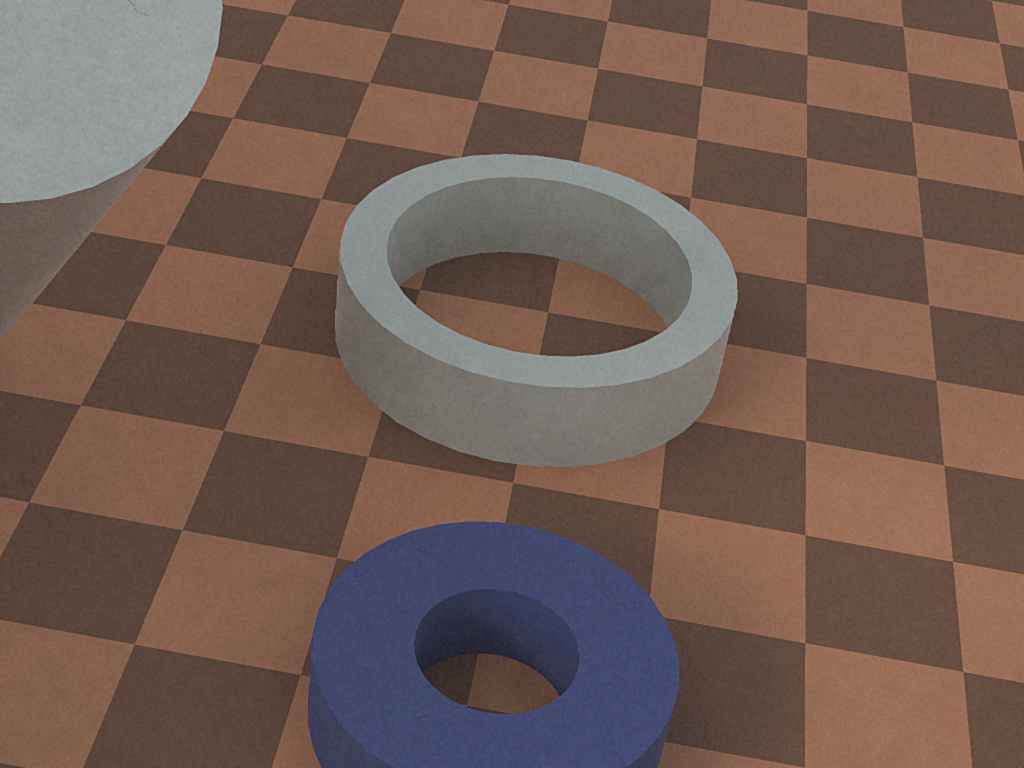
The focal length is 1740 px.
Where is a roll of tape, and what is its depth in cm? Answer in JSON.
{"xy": [520, 388], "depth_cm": 39.1}
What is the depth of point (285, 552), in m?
0.373
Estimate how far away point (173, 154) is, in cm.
49.0
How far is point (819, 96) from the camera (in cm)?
56.2
